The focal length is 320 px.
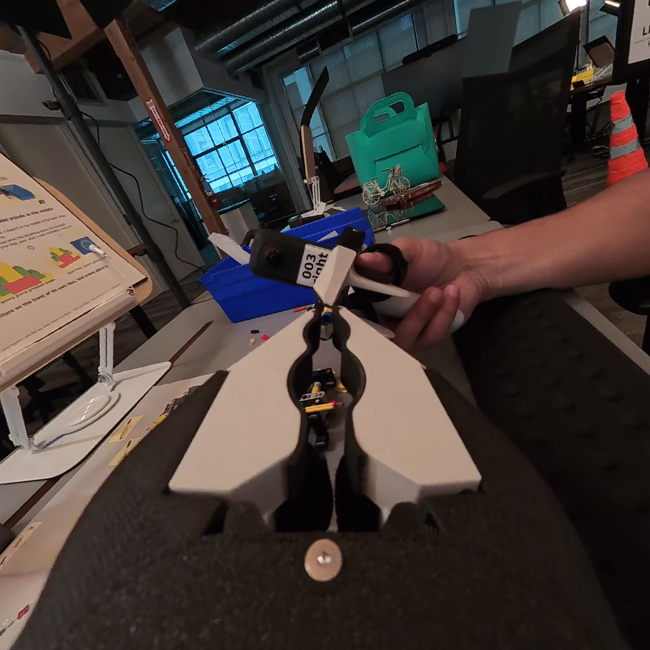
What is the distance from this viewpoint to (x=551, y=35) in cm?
93.2

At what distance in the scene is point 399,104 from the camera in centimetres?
127.5

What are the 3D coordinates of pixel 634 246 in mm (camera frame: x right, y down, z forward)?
(262, -66, 267)

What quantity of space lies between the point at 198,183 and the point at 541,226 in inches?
185.32

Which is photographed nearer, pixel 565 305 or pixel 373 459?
pixel 373 459

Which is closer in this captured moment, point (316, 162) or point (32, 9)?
point (32, 9)

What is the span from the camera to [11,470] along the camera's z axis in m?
0.412

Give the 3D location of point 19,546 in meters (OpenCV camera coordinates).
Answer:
(-0.274, 0.200, 0.283)

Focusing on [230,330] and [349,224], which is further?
[349,224]

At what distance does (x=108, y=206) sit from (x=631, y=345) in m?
5.620

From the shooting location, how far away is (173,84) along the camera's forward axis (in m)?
5.000

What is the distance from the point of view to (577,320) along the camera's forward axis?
252 mm

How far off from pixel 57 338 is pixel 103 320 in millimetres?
73

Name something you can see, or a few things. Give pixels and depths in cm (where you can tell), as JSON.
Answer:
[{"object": "stand", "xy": [63, 342], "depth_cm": 38.2}, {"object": "blue bin", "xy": [264, 287]}]

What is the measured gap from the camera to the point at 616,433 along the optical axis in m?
0.168

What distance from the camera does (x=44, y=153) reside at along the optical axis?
3918 mm

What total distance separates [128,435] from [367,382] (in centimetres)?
40.9

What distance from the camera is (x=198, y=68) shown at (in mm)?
4969
